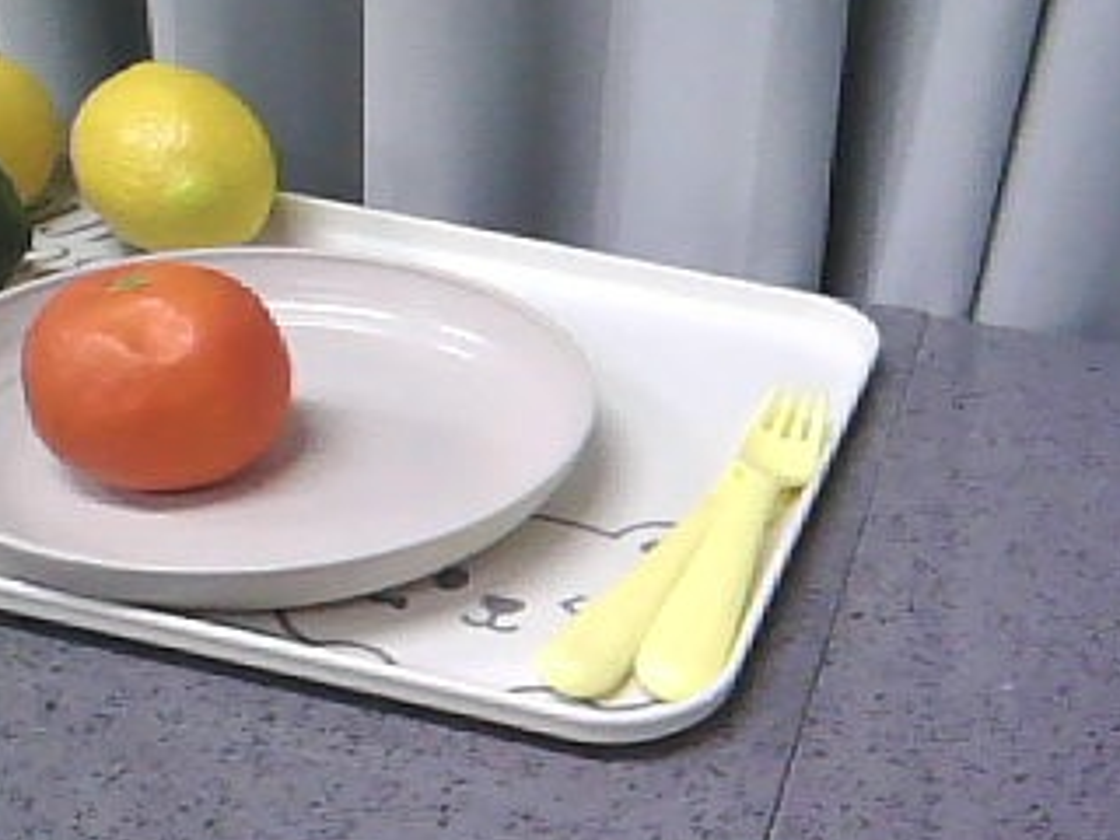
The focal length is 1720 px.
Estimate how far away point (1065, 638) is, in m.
0.484
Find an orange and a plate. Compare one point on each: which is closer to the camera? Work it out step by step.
Orange: at (155, 362), depth ≈ 46.1 cm
Plate: at (442, 397), depth ≈ 56.0 cm
Compare the depths: 46.1 < 56.0
Closer: orange
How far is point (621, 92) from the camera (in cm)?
66.2
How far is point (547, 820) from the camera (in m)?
0.402
